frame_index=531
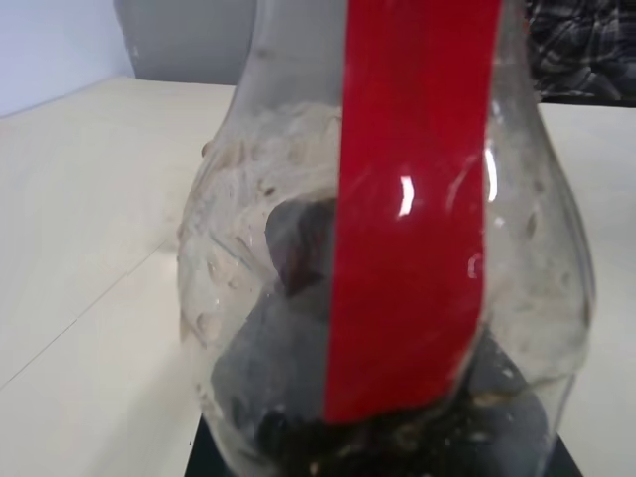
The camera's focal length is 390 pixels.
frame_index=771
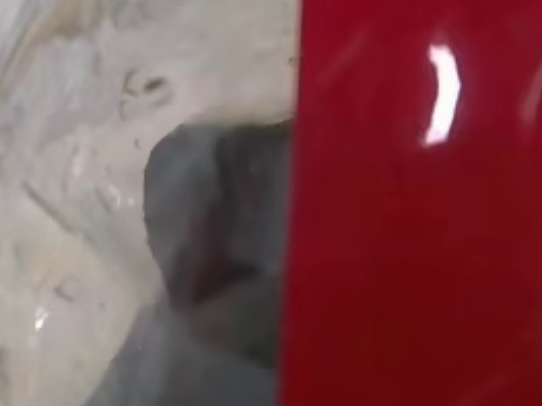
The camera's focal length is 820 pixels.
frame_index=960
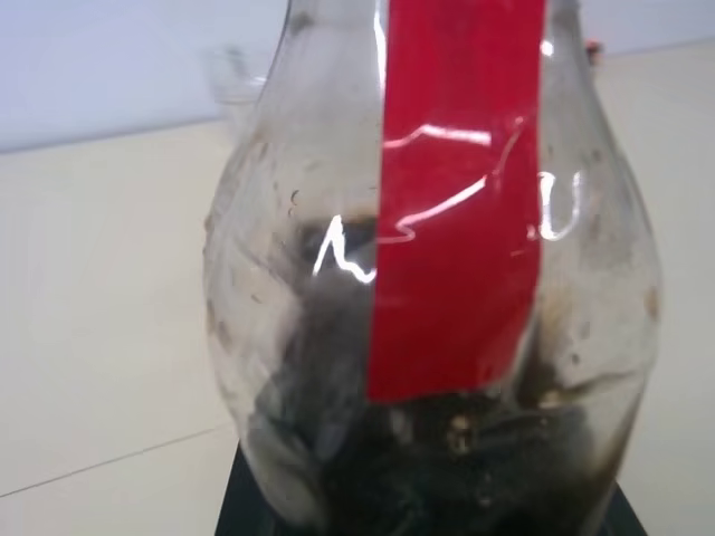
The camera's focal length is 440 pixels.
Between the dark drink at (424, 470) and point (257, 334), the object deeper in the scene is point (257, 334).
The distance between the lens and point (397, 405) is 7.2 centimeters.
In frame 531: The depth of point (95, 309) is 22.8 centimeters.
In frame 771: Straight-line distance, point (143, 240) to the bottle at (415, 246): 4.2 centimeters.
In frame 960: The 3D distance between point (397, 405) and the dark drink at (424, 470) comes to 1.4 centimeters.
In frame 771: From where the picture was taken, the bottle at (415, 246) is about 11.6 centimeters away.
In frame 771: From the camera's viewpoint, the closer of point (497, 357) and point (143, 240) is point (497, 357).
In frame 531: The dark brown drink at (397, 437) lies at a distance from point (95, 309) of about 21.5 centimeters.
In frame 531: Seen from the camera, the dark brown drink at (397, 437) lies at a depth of 6.9 centimeters.
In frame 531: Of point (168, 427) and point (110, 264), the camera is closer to point (168, 427).
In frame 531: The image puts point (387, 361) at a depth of 9.1 centimeters.
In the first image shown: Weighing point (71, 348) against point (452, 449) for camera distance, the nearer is point (452, 449).
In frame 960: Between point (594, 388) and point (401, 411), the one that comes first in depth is point (401, 411).
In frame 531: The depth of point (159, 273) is 25.1 centimeters.
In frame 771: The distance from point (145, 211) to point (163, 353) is 3.3 centimeters.
